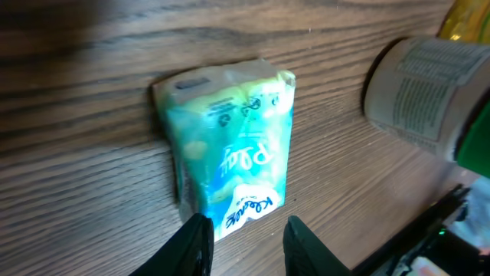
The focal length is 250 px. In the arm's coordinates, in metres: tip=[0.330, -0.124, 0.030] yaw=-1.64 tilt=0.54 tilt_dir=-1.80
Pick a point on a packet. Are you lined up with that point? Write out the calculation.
Packet: pixel (225, 103)
Spot straight below the gripper: (228, 205)
Offset right in the picture ≈ 0.002 m
Offset up in the picture ≈ 0.044 m
Picture right, in the arm's axes = (cos(yaw), sin(yaw)) = (cos(-1.64), sin(-1.64)) = (-0.069, -0.998)
Picture up, in the arm's axes = (-sin(yaw), cos(yaw)) = (0.998, -0.069)
Move = offset right × picture right + offset up × picture up = 0.002 × (-0.069, -0.998) + 0.044 × (0.998, -0.069) = (0.044, -0.005) m
New position = tip + move = (0.330, -0.124) + (0.044, -0.005) = (0.374, -0.129) m
Length of the move = √(0.044² + (-0.005)²) = 0.044 m
Lined up (within 0.02 m)? 0.044 ≥ 0.02, so no
